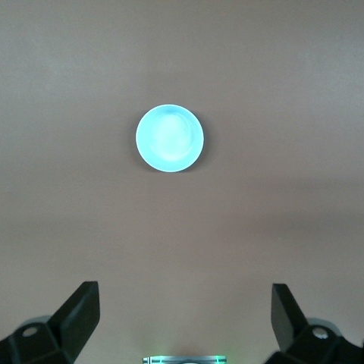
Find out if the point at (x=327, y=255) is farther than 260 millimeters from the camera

yes

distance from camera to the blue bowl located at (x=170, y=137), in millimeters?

Around 569 millimeters.

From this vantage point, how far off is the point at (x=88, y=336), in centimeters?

About 14 centimeters from the camera.

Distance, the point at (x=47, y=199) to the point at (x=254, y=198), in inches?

~16 inches

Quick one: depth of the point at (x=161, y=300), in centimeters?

Estimated at 65 centimeters.

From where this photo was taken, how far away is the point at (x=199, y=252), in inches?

About 25 inches.

